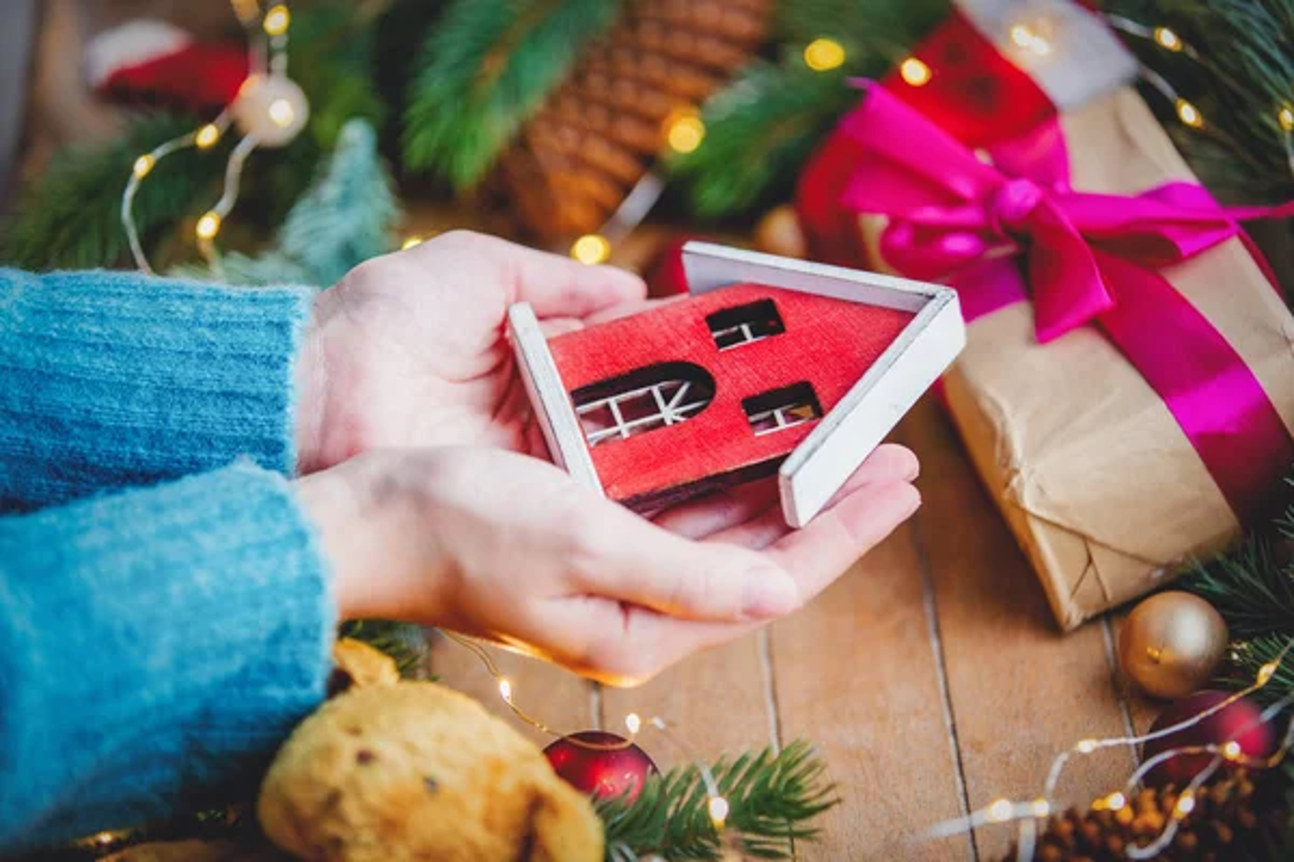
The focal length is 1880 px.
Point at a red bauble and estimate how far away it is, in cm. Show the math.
Pixel: (1206, 735)
Endpoints: (1144, 757), (1260, 714)
Size in the image = √((1260 − 1144)² + (757 − 714)²) = 124 px
Real size ≈ 4.0 cm
Distance from the camera = focal length × real size ÷ size in the image = 1880 × 4.0 ÷ 124 = 60.6 cm
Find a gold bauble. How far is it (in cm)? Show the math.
Pixel: (1172, 645)
Endpoints: (1133, 679), (1213, 608)
Size in the image = √((1213 − 1133)² + (679 − 608)²) = 107 px
Real size ≈ 3.8 cm
Distance from the camera = focal length × real size ÷ size in the image = 1880 × 3.8 ÷ 107 = 66.8 cm
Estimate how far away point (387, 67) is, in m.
0.916
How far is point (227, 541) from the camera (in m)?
0.584
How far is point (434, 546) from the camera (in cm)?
61.3
